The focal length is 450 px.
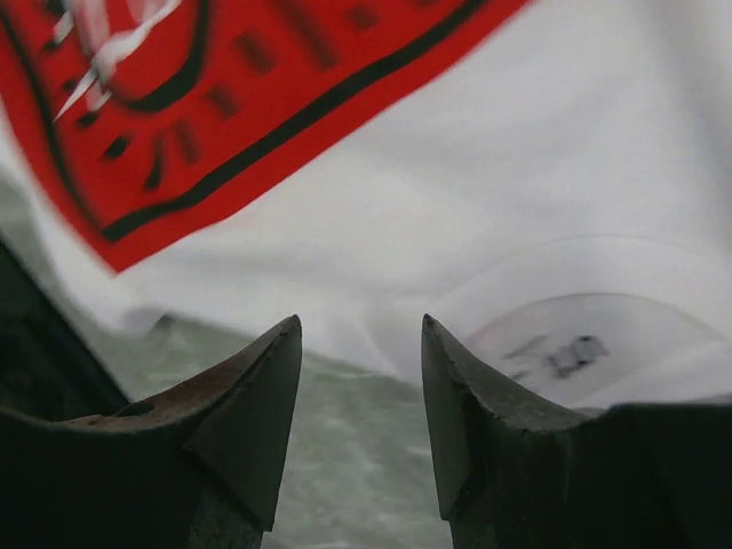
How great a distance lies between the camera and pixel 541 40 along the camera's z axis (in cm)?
15.4

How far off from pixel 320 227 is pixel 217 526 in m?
0.14

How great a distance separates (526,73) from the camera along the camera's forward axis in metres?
0.16

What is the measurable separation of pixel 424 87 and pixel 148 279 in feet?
0.47

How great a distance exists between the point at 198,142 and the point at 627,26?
0.514ft

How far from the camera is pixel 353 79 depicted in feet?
0.54

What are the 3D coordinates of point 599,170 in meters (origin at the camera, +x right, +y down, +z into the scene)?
(0.083, -0.037, 0.164)

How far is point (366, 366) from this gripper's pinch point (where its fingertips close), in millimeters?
72

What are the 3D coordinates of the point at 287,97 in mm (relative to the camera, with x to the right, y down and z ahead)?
(-32, -64, 165)

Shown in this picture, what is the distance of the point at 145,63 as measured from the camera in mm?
174

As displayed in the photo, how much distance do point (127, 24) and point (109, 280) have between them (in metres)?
0.11

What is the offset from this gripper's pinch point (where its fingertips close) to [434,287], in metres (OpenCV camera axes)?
(0.031, -0.012, 0.045)

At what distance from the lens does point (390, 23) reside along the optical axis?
15.9 centimetres

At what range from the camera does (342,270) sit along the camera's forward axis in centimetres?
20.1

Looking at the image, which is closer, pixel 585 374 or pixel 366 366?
pixel 585 374

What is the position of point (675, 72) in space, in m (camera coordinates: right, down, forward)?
(0.100, -0.067, 0.149)

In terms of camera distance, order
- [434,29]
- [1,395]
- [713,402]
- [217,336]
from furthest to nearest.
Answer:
[1,395], [217,336], [713,402], [434,29]

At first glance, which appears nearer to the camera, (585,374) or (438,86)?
(438,86)

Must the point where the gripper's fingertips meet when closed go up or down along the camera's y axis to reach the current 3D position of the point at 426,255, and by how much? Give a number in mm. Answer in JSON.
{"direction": "up", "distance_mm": 25}

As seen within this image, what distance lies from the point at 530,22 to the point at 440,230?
8.0 cm

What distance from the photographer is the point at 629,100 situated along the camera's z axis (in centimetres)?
15.4

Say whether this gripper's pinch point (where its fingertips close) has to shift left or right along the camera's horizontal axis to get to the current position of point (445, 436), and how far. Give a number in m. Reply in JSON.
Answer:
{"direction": "right", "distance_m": 0.020}

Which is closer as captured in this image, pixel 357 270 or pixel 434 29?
pixel 434 29

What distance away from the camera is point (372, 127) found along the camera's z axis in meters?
0.18

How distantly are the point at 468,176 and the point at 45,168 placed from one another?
17.6 centimetres

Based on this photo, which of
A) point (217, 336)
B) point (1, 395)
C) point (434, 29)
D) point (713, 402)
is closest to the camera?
point (434, 29)

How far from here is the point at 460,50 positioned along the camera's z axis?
6.31 inches
